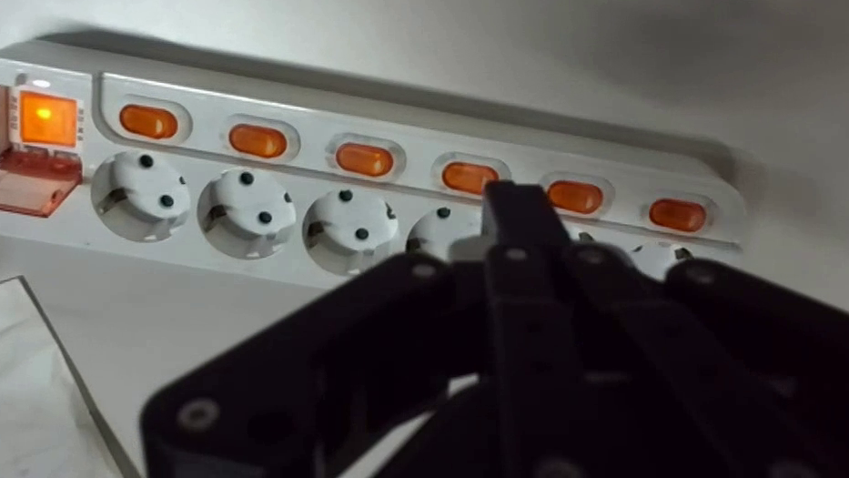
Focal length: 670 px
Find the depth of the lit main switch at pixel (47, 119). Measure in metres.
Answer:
around 0.259 m
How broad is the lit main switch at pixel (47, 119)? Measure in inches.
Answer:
around 0.9 in
